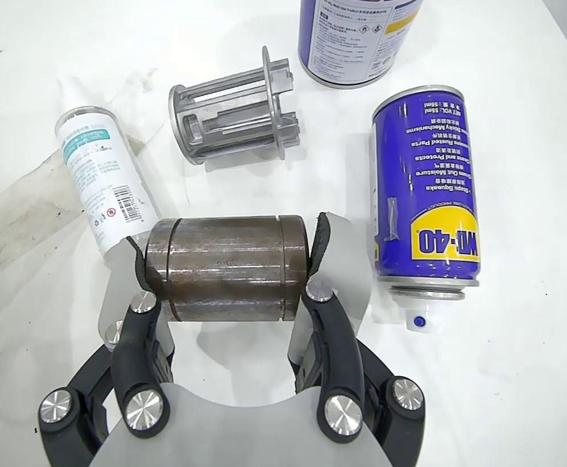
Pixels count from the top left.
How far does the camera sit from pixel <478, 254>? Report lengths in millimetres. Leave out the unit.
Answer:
125
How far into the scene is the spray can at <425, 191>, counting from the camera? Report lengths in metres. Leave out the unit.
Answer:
0.126
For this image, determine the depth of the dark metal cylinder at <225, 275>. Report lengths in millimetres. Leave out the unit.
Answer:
105
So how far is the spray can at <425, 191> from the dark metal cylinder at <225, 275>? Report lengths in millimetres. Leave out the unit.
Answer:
95
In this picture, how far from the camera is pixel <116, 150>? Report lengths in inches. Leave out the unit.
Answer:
5.8
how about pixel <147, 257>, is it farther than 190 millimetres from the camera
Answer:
no
